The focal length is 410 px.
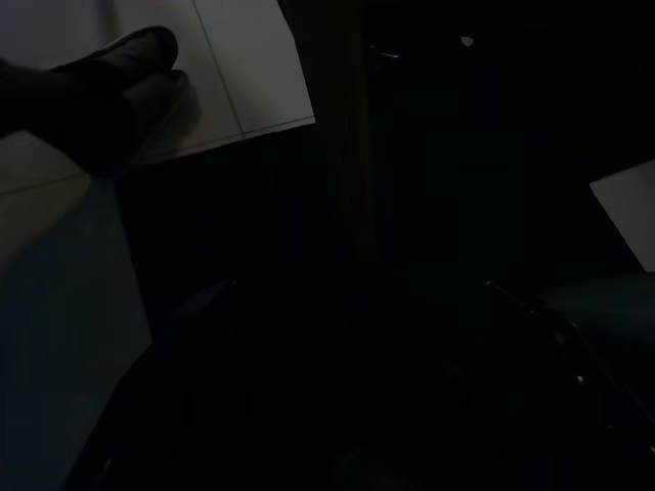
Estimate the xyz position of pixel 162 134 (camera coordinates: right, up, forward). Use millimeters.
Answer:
(-348, 242, 868)

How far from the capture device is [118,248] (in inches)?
30.72

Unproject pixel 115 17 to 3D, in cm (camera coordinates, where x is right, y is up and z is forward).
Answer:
(-48.5, 53.1, 93.7)

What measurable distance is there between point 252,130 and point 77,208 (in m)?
0.383

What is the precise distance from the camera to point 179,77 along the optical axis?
2.942 ft

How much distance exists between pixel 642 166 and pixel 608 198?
0.475 ft

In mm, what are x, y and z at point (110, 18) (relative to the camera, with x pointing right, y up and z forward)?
(-494, 526, 931)

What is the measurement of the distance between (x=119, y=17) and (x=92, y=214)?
0.489m

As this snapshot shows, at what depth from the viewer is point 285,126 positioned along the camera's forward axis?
0.882 meters

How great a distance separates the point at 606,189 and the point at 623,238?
12.2 centimetres

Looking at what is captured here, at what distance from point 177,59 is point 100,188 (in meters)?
0.351

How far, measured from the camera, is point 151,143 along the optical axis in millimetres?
854

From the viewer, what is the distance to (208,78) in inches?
36.71

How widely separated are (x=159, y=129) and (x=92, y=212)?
219 millimetres

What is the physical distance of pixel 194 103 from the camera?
35.68 inches

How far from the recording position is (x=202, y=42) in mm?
965

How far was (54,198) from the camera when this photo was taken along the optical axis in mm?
814

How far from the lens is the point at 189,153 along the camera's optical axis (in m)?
0.850
